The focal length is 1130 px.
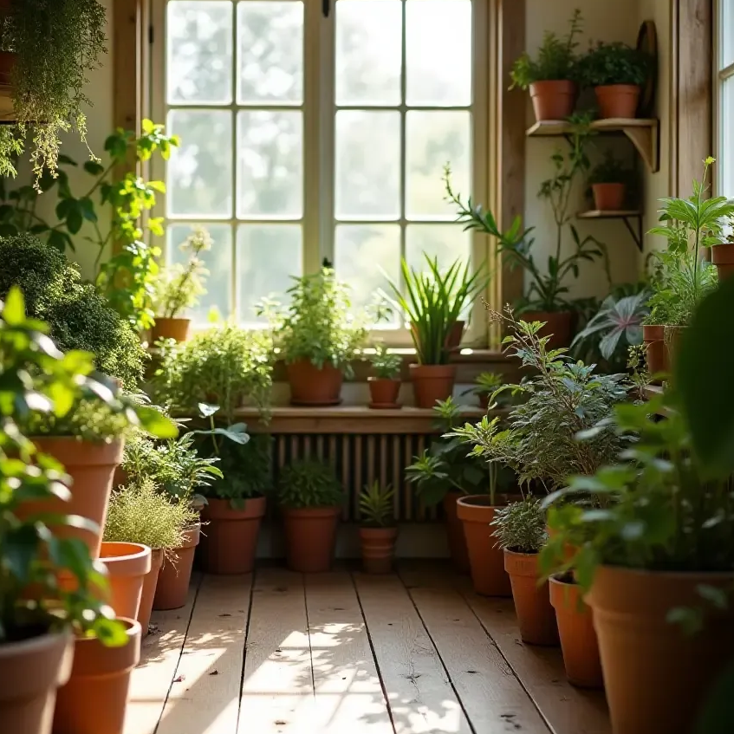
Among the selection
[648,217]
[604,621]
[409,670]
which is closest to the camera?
[604,621]

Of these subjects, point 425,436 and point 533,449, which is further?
point 425,436

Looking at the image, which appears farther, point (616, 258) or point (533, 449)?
point (616, 258)

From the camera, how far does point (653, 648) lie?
87.5 inches

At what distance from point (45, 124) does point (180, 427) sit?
58.3 inches

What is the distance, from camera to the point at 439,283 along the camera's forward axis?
15.1 feet

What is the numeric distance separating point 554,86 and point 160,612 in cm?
254

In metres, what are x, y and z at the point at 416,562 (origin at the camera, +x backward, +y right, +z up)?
(-4.80, 0.21, -0.83)

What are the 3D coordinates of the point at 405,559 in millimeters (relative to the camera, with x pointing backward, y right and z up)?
(-4868, 166, -823)

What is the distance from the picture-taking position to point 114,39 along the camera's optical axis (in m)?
4.69

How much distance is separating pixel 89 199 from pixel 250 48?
3.23 feet

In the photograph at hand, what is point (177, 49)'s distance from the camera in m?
4.87

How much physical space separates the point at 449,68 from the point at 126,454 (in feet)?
7.56

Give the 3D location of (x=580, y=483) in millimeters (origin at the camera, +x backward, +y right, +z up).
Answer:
(-2132, 398, -217)

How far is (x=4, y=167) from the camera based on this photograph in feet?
11.8

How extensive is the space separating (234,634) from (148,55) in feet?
8.39

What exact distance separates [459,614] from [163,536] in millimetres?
1076

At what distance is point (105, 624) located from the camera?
209 centimetres

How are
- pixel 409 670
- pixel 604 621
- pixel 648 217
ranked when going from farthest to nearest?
1. pixel 648 217
2. pixel 409 670
3. pixel 604 621

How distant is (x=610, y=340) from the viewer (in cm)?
395

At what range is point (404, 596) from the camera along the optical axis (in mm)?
4187

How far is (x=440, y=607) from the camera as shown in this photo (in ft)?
13.2

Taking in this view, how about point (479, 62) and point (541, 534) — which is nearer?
point (541, 534)
